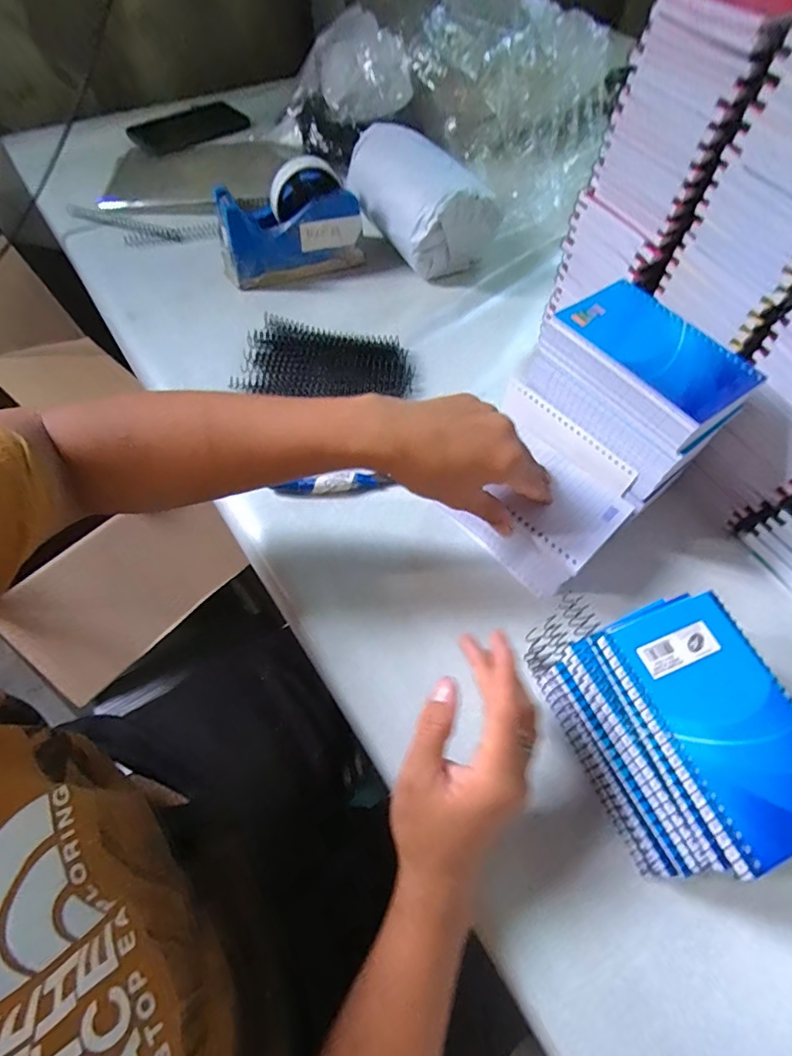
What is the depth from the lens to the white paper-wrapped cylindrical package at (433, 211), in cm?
59.4
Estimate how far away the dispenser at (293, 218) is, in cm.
55.4
